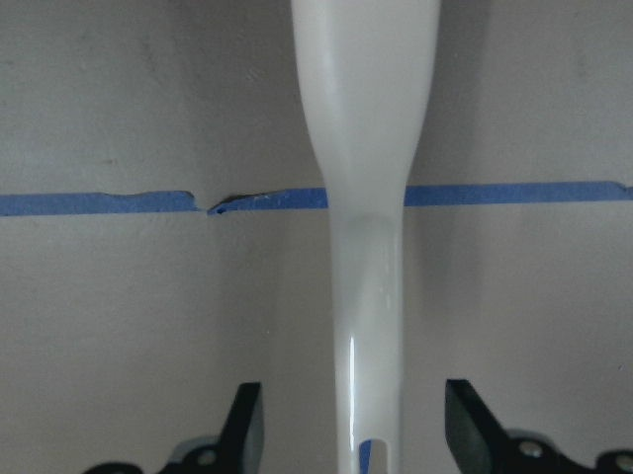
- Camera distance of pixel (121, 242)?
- Maybe 20.6 centimetres.
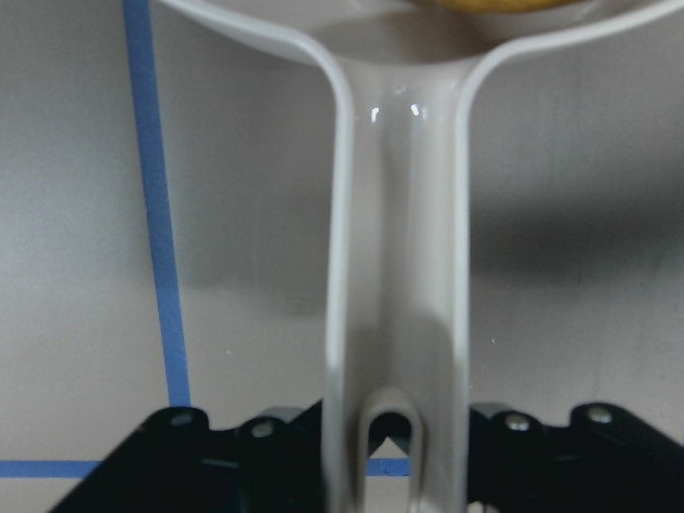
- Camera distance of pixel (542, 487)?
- Maybe 9.8 centimetres.
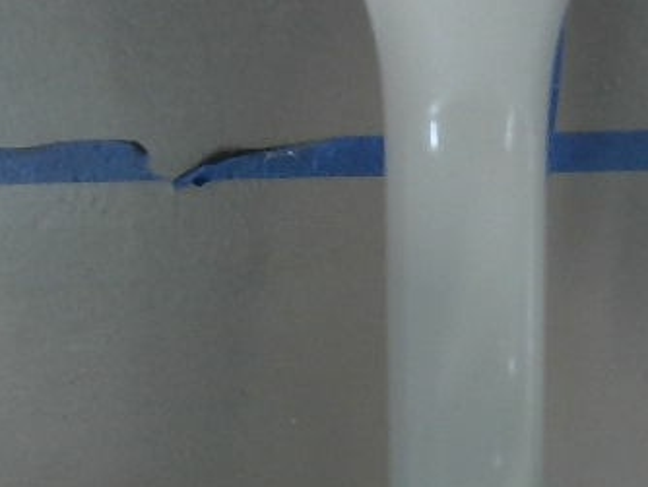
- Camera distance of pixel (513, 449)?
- Maybe 13.6 centimetres.
